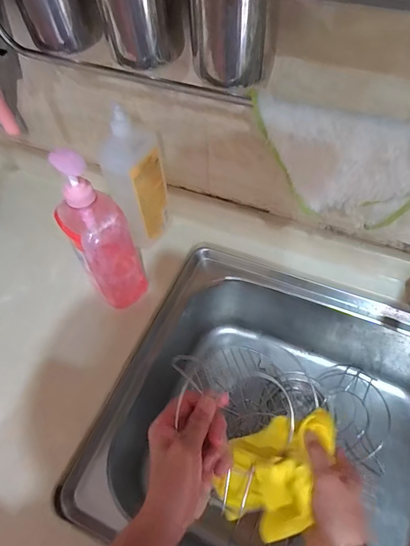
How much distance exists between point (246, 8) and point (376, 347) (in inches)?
21.67

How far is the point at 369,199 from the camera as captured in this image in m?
0.368

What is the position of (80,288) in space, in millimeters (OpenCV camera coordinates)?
(-202, 26, 610)

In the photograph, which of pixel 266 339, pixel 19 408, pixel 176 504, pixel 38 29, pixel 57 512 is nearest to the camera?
pixel 176 504

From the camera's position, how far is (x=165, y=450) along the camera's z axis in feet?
1.188

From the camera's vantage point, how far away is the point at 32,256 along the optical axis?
672mm

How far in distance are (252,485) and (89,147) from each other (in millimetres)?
568

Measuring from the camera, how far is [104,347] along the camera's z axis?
0.560 metres

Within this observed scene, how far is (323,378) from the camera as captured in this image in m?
0.713

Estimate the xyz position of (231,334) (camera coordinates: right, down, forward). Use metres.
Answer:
(0.053, 0.124, 0.755)

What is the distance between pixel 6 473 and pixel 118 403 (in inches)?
6.17

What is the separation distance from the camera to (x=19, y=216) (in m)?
0.695

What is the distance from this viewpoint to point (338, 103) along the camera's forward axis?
430 millimetres

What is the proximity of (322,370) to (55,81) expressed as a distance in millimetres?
681

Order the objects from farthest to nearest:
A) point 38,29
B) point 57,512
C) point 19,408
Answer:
1. point 19,408
2. point 57,512
3. point 38,29

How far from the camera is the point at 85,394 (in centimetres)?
51.8

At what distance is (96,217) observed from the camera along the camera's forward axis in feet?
1.544

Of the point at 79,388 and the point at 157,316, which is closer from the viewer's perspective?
the point at 79,388

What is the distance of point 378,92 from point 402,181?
0.444 ft

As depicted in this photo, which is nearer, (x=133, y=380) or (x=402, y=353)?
(x=133, y=380)

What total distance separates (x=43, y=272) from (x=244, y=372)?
409 millimetres

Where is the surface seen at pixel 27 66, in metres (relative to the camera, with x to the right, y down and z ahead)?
(-0.276, -0.321, 0.582)

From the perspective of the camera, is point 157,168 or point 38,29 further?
point 157,168
